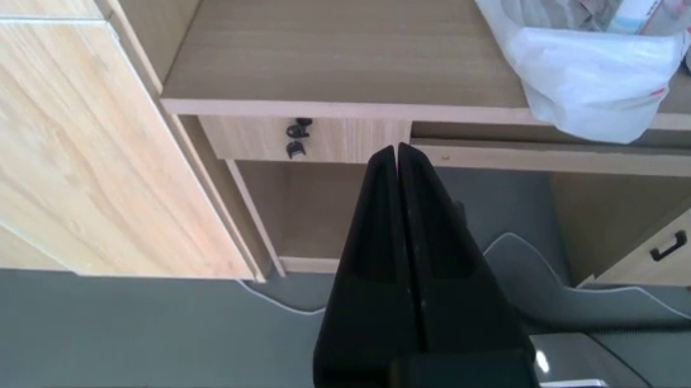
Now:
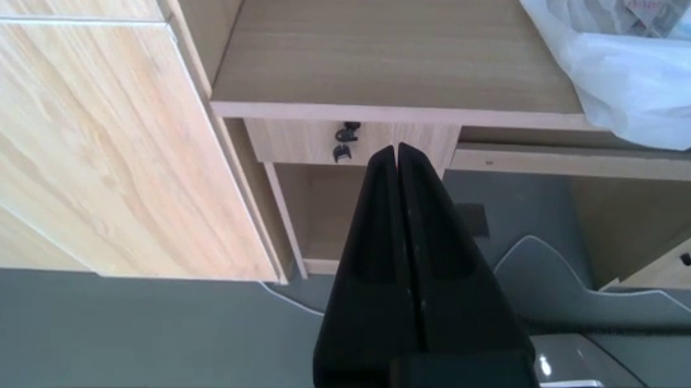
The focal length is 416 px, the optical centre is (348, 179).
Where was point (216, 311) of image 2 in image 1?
[193, 309]
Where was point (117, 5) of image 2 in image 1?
[55, 3]
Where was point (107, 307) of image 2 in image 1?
[86, 306]
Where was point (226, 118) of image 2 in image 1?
[180, 115]
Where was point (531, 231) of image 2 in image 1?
[510, 228]
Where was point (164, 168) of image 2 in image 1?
[125, 165]
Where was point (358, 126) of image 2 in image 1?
[309, 122]
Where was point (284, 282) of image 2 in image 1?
[261, 280]
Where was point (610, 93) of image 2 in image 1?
[551, 86]
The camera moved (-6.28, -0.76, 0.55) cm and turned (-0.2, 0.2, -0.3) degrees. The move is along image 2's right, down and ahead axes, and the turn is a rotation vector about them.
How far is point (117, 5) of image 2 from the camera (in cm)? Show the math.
Match in image 1: (55, 3)
Lens distortion: small
With the camera's turn undone = (55, 3) rotated by (0.2, -0.2, 0.3) degrees = (53, -1)
Shift in x = 53 - 117 = -64 px
Pixels from centre = 53 - 348 = -295 px
Depth = (focal length · move right - pixels from centre · move ahead) / shift = (416 · (-6.28) - (-295) · 0.55) / (-64) = (-2612.48 - (-162.25)) / (-64) = -2450.23 / (-64) = 38.3 cm
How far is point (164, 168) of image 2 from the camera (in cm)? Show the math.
Match in image 1: (125, 165)
Lens distortion: small
With the camera's turn undone = (125, 165) rotated by (0.2, -0.2, 0.3) degrees = (123, 162)
Shift in x = 123 - 164 = -41 px
Pixels from centre = 123 - 348 = -225 px
Depth = (focal length · move right - pixels from centre · move ahead) / shift = (416 · (-6.28) - (-225) · 0.55) / (-41) = (-2612.48 - (-123.75)) / (-41) = -2488.73 / (-41) = 60.7 cm
